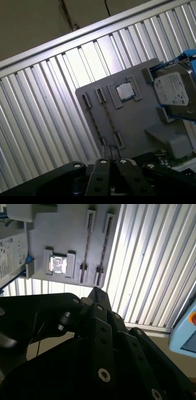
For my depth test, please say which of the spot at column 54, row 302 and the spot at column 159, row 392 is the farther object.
spot at column 54, row 302
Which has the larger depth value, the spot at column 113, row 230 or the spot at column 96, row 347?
spot at column 113, row 230
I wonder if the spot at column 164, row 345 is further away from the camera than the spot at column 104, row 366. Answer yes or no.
Yes
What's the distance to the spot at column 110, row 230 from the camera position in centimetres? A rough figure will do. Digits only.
30
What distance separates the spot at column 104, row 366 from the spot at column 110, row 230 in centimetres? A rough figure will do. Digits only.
28
